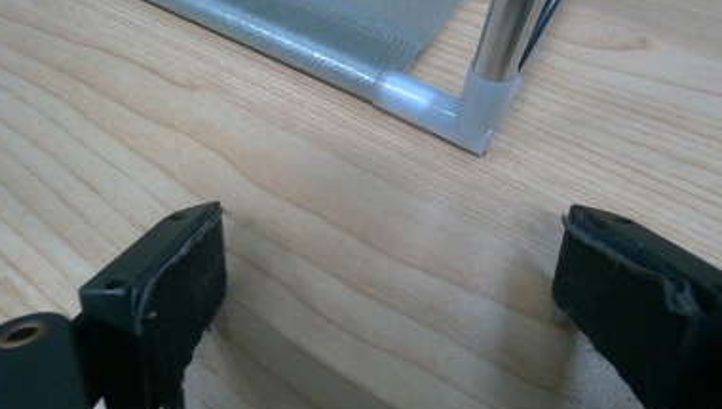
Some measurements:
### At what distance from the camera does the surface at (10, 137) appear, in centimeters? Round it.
Approximately 12 centimeters.

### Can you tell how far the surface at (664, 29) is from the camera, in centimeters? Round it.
The depth is 15 centimeters.

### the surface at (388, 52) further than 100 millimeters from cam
yes

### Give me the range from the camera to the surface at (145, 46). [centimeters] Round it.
I'd say 14 centimeters.

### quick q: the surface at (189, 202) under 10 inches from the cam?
yes

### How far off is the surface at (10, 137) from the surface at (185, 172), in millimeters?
I get 58 millimeters.

